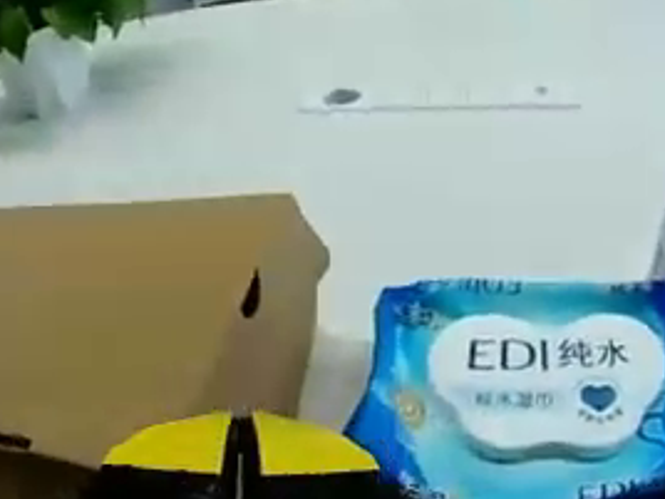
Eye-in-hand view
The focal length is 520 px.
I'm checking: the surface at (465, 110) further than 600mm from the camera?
No.
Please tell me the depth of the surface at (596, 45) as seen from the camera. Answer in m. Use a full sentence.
Looking through the camera, the surface at (596, 45) is about 0.581m away.
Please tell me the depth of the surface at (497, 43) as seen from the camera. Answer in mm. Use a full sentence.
The surface at (497, 43) appears at a camera distance of 627mm.
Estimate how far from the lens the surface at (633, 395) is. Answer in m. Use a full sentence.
The surface at (633, 395) is at a depth of 0.189m.
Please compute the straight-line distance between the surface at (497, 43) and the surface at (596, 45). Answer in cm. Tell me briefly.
Straight-line distance, the surface at (497, 43) to the surface at (596, 45): 13.6cm.
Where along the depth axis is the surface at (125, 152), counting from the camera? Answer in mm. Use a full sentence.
The camera sees the surface at (125, 152) at a depth of 521mm.
